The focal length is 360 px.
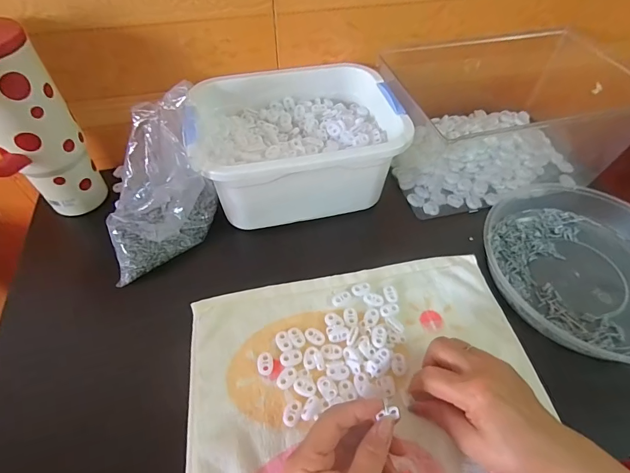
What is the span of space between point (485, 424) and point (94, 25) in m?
0.554

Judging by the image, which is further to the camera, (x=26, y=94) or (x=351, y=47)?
(x=351, y=47)

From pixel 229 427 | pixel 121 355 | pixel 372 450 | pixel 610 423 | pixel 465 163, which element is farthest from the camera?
pixel 465 163

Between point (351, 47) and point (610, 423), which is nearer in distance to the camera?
point (610, 423)

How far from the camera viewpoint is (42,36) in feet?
1.358

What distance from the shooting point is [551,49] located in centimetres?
55.5

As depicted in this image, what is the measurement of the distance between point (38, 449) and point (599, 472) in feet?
1.574

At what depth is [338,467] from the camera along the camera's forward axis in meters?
0.272

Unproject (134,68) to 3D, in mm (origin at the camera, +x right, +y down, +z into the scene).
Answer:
(-228, -213, 460)

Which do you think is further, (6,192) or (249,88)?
(6,192)

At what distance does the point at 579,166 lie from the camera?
54.5 centimetres

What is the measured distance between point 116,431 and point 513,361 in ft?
1.491

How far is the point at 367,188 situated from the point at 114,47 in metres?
0.349

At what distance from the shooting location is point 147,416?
18.67 inches

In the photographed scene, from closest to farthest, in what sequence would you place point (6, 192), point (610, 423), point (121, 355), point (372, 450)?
point (372, 450), point (610, 423), point (121, 355), point (6, 192)

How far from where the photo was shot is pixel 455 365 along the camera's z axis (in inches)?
12.20

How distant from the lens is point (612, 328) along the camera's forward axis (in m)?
0.391

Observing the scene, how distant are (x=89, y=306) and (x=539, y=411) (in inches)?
19.68

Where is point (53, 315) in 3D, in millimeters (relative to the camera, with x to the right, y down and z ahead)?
(-300, 91, 416)

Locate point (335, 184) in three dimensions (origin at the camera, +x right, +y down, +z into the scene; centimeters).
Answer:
(2.4, -6.2, 43.5)

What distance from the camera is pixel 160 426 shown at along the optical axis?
1.587 feet

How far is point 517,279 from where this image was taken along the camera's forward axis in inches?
16.73

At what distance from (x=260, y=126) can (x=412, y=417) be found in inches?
15.34
